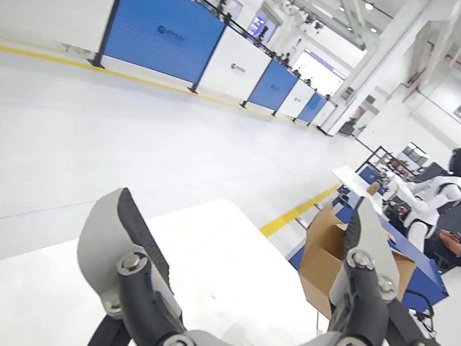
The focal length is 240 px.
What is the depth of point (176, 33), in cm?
278.1
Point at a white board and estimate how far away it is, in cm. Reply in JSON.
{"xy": [236, 66], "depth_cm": 385.0}
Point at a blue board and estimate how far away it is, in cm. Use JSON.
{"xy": [162, 31], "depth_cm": 265.4}
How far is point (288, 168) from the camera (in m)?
3.601
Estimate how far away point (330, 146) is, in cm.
707.3
